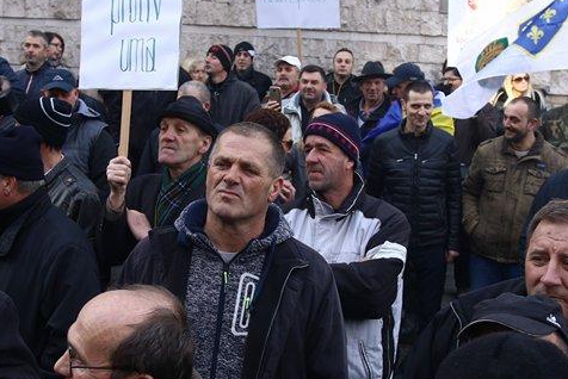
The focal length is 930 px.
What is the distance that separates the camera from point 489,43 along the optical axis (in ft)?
19.9

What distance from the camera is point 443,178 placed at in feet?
22.1

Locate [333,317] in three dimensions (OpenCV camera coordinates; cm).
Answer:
(17, 43, 315)

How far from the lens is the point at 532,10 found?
585 cm

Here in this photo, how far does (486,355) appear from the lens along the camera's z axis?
149cm

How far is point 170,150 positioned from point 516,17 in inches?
107

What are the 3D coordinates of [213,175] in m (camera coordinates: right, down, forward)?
(-0.24, -0.05, 3.22)

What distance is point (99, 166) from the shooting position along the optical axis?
5.48 m

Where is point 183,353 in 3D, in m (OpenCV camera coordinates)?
(-0.24, 0.40, 2.24)

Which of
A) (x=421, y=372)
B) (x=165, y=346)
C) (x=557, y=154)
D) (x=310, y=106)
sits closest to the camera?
(x=165, y=346)

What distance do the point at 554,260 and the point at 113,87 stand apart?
8.07ft

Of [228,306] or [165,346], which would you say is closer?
[165,346]

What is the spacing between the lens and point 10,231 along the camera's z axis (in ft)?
11.9

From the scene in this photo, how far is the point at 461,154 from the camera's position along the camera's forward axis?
8302 mm

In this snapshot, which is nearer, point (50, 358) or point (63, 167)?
point (50, 358)

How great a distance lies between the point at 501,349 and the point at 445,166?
5.31m

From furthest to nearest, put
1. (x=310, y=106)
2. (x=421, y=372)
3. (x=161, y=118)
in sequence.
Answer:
(x=310, y=106) → (x=161, y=118) → (x=421, y=372)

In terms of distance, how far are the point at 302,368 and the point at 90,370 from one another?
1.05 m

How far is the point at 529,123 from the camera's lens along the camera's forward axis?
6469 millimetres

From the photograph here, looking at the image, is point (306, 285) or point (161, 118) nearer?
point (306, 285)

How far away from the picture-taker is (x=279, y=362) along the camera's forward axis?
302 cm

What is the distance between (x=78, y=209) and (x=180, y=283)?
5.46 ft

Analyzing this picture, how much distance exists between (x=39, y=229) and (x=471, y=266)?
12.9 feet
